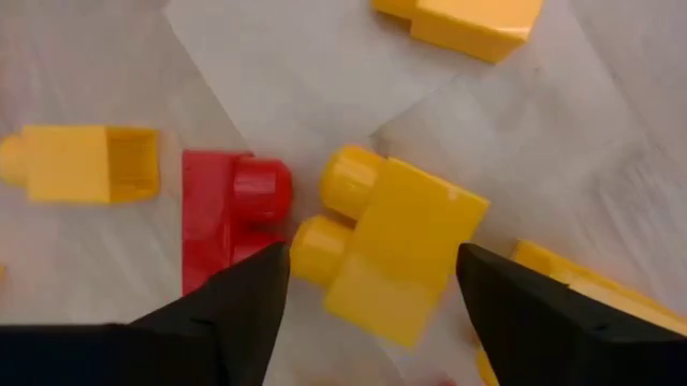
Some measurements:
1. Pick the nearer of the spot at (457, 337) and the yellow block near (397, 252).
The yellow block near (397, 252).
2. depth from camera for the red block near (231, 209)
About 13.4 centimetres.
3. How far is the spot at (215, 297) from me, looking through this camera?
About 6.7 centimetres.
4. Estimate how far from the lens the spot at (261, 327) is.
About 7.9 centimetres.
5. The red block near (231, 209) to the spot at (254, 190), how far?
About 1.2 centimetres.
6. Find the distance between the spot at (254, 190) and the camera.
About 13.4 centimetres.
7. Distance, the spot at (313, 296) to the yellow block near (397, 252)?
About 5.8 centimetres.
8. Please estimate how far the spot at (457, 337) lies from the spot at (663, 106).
About 12.5 centimetres.
